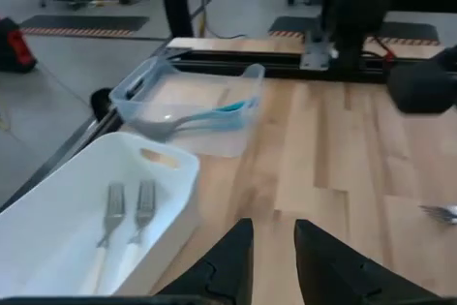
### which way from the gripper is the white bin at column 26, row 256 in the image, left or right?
Left

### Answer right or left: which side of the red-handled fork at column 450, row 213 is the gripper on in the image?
Left

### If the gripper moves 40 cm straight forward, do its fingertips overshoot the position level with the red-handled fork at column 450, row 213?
Yes

